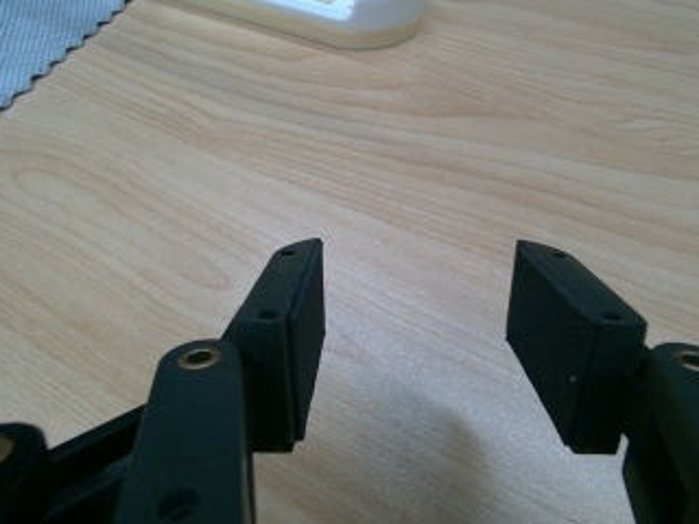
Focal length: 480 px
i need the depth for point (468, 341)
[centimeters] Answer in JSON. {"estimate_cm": 14.0}
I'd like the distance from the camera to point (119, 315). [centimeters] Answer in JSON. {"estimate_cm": 15.1}
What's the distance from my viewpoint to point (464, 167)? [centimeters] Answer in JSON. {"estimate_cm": 18.4}
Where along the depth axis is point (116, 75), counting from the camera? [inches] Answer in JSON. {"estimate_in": 8.9}
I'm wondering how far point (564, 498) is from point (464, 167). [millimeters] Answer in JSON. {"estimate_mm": 119}
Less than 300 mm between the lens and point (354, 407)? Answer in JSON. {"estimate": true}
